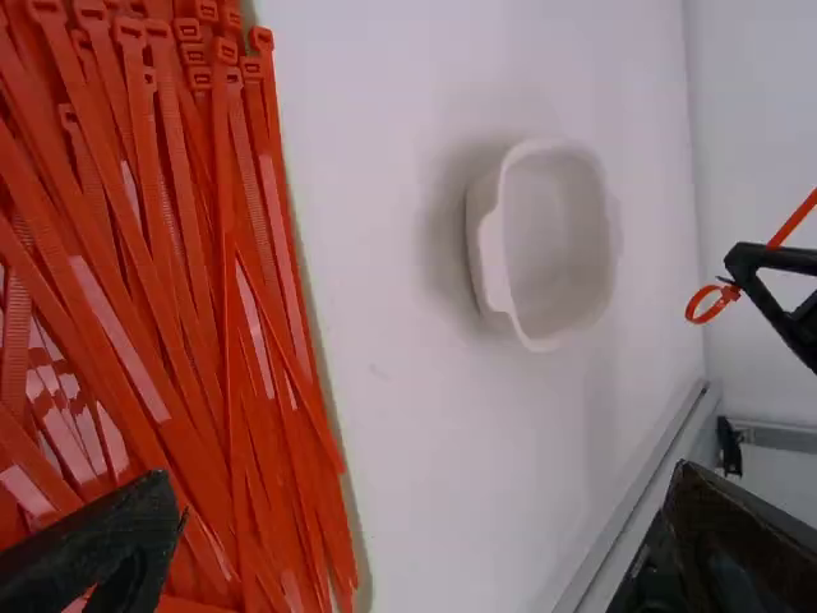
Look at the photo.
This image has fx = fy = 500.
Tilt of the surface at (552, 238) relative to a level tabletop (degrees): 3 deg
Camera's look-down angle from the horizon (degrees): 42 deg
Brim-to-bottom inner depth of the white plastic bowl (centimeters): 4.0cm
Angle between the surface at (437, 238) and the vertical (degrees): 90 deg
